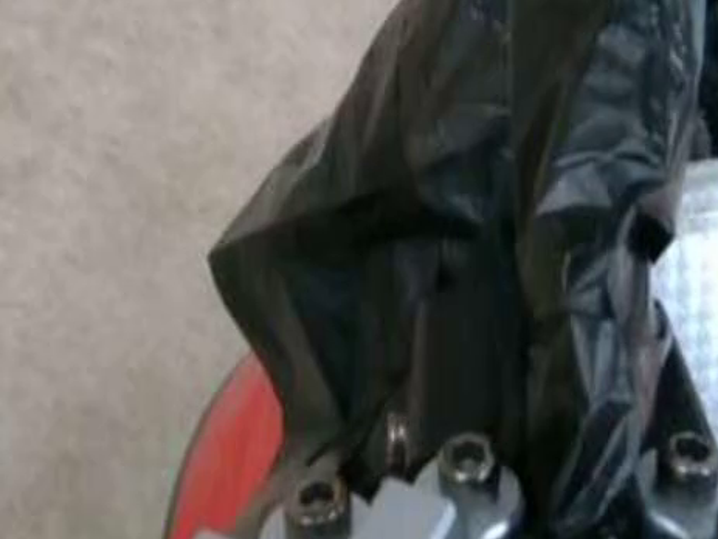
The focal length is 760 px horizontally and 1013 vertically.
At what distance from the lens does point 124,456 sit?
19.75 inches

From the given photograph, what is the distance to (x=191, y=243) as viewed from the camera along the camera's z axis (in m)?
0.564

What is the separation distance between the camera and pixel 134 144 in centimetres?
55.9

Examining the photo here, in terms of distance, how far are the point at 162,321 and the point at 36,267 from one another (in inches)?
3.18

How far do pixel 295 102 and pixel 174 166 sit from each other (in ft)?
0.399

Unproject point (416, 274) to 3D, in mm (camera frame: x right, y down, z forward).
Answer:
(8, 1, 107)

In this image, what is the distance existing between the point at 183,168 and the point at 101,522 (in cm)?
19.7

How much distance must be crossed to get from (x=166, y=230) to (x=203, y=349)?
6.9cm

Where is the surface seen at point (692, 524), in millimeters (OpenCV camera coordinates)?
(40, 23, 87)

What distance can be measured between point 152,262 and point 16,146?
9.9cm

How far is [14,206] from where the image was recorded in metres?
0.503

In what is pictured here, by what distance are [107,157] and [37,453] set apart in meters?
0.158

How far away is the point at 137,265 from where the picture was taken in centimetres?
53.9

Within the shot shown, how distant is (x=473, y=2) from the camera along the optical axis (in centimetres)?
10.5

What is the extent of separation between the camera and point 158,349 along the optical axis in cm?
53.2

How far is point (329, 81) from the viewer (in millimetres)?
677

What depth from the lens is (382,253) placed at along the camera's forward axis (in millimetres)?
111

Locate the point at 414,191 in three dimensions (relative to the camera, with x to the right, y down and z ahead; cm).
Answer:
(0.8, -0.8, 10.3)
